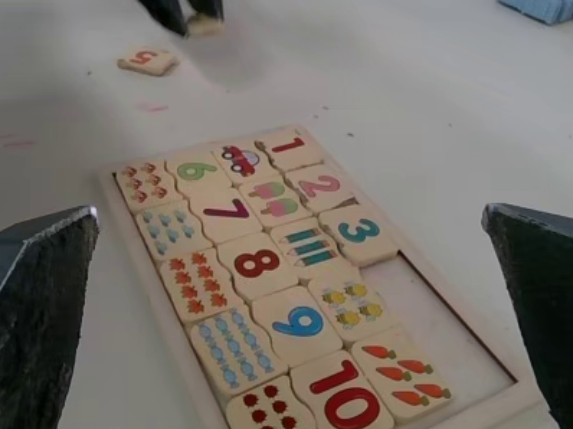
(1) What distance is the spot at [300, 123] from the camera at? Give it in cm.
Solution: 35.8 centimetres
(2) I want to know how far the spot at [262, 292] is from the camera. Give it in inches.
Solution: 9.7 inches
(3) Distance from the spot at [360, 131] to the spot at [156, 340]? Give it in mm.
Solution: 195 millimetres
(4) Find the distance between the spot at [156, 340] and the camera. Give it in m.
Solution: 0.226 metres
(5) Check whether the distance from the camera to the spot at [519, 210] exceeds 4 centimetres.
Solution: yes
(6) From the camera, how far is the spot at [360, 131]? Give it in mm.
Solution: 358 millimetres
